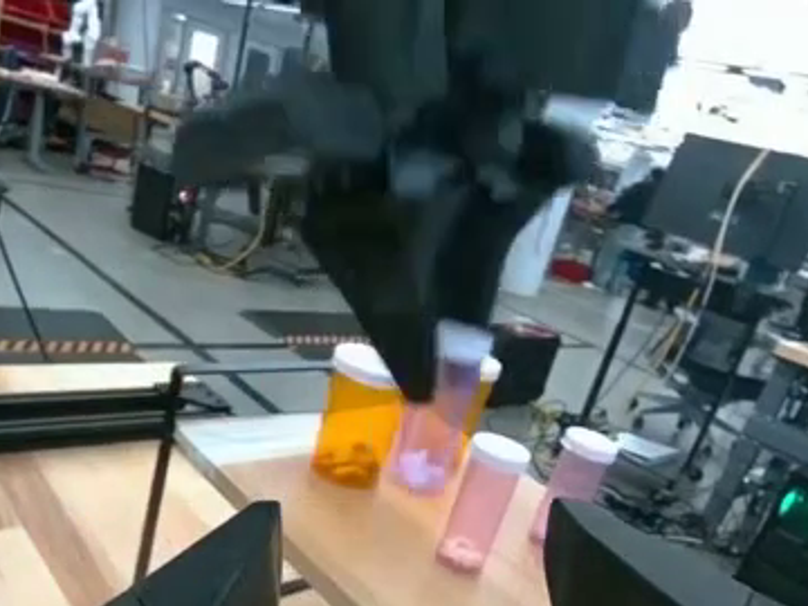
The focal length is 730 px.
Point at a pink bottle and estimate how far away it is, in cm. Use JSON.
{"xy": [499, 456], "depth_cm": 31.6}
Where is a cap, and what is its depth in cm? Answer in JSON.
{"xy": [589, 445], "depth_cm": 35.9}
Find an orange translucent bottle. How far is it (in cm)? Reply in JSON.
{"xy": [364, 396], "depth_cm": 36.5}
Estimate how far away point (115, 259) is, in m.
4.334
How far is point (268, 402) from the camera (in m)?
3.024
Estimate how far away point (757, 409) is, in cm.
281.0
